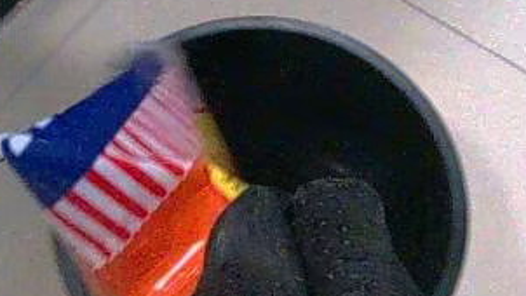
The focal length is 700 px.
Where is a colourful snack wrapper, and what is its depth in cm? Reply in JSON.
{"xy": [129, 187], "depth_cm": 11.6}
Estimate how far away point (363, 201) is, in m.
0.09
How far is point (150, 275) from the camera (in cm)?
12.5
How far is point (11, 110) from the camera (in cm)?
75.2
